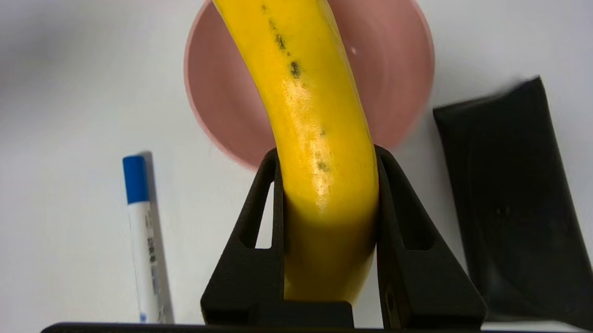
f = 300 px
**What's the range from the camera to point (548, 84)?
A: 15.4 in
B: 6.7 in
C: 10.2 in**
C

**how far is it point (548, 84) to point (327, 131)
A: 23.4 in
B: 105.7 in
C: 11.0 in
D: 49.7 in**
C

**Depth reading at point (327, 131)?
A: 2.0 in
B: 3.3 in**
B

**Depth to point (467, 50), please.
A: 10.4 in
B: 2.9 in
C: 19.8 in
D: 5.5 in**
A

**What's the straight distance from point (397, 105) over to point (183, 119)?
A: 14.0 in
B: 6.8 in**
B

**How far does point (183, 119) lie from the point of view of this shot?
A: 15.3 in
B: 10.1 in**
B

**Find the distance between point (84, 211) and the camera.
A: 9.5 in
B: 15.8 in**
A

